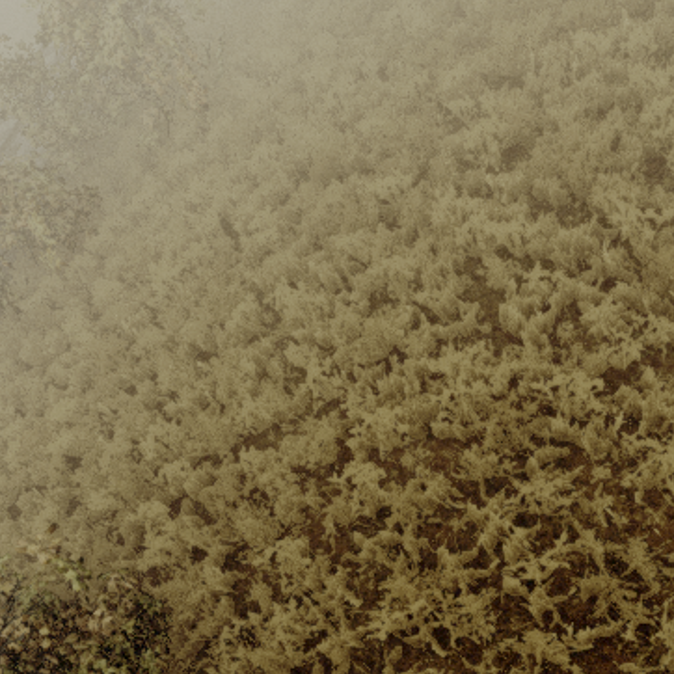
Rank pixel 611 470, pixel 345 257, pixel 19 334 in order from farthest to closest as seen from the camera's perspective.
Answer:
pixel 19 334, pixel 345 257, pixel 611 470

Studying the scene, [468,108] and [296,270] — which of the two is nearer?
[296,270]

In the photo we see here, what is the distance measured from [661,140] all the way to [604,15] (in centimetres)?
229

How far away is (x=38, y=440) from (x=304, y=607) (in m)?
5.29

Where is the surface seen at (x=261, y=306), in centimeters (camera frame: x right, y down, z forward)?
(-117, -43, 894)

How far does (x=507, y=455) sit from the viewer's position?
6148 mm

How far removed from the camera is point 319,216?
8.82 m

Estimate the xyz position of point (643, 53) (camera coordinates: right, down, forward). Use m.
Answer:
(3.78, -3.52, 8.39)

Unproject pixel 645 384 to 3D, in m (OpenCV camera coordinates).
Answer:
(2.82, 0.48, 5.92)

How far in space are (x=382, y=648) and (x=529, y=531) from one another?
175cm

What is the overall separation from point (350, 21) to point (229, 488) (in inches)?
386

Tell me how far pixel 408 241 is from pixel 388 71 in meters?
3.95

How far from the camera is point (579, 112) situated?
27.0 ft

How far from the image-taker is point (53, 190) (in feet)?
34.9

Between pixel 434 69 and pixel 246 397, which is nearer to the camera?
pixel 246 397

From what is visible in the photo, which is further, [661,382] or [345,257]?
[345,257]

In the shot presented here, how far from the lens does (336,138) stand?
31.0 feet

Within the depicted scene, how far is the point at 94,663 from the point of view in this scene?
4372 millimetres

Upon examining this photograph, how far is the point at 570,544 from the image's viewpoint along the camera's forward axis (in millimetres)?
5141

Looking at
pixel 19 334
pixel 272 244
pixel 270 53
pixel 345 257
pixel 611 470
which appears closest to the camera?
pixel 611 470

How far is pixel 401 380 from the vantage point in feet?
22.3

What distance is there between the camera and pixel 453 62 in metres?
9.57

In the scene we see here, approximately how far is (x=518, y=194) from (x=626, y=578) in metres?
4.82
